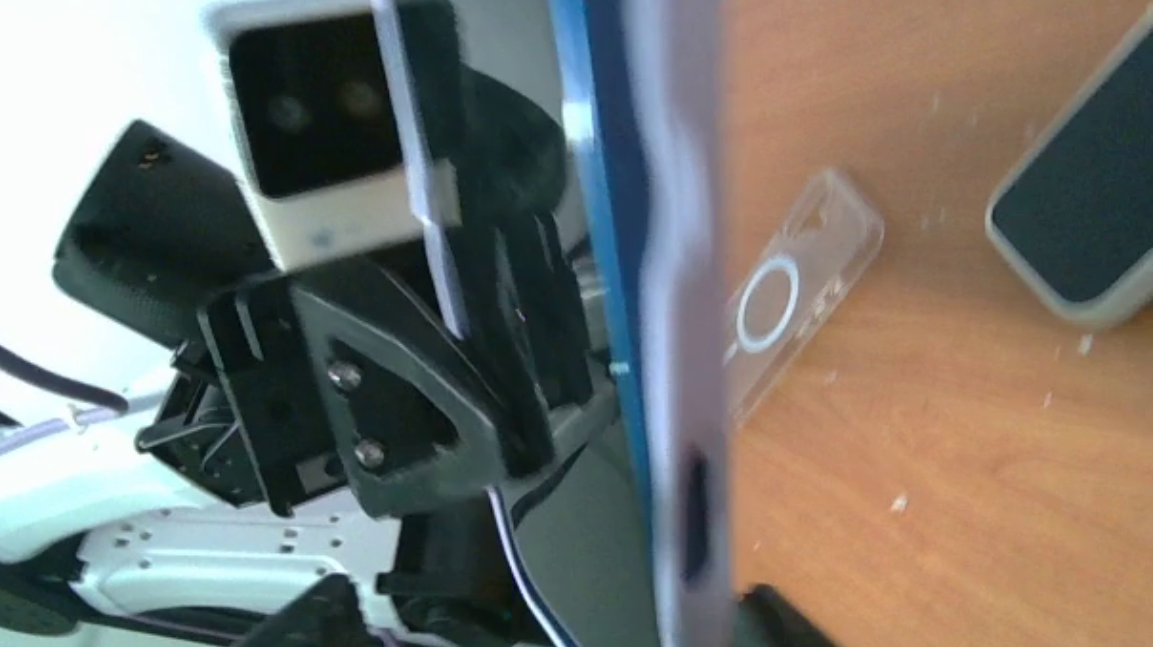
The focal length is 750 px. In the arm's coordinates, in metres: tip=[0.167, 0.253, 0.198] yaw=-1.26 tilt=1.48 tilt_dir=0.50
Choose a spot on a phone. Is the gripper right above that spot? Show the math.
Phone: at (1069, 214)
Going straight down, the gripper lands at: (677, 639)
Offset right in the picture ≈ 0.038 m
Offset up in the picture ≈ 0.173 m
Picture right, in the arm's axes = (cos(yaw), sin(yaw)) = (cos(-1.26), sin(-1.26)) = (0.306, -0.952)
Picture up, in the arm's axes = (-sin(yaw), cos(yaw)) = (0.952, 0.306)
Move = offset right × picture right + offset up × picture up = 0.038 × (0.306, -0.952) + 0.173 × (0.952, 0.306) = (0.176, 0.017) m
Goal = tip + move = (0.167, 0.253) + (0.176, 0.017) = (0.343, 0.270) m
Distance to move = √(0.176² + 0.017²) = 0.177 m
Lined up (within 0.02 m)? 0.177 ≥ 0.02, so no
